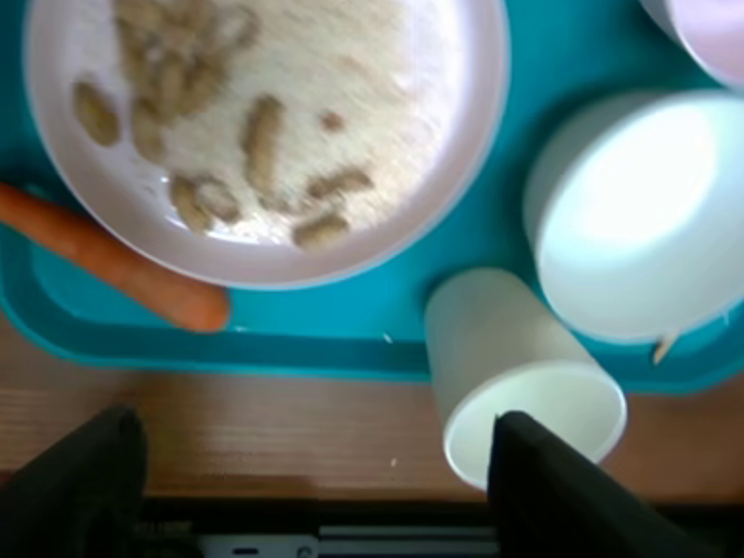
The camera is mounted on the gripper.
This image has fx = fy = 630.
How far must you still advance to be level with the carrot located at column 185, row 300?
161 millimetres
Which side would I find the white bowl located at column 666, row 204 on relative to my fingers, left or right?
Right
My fingers vs the carrot located at column 185, row 300: how far apart, left to right?
Left: 59 millimetres
How deep is the white bowl located at column 666, row 204 relative to the fingertips, in the gripper's pointing direction?
211 millimetres
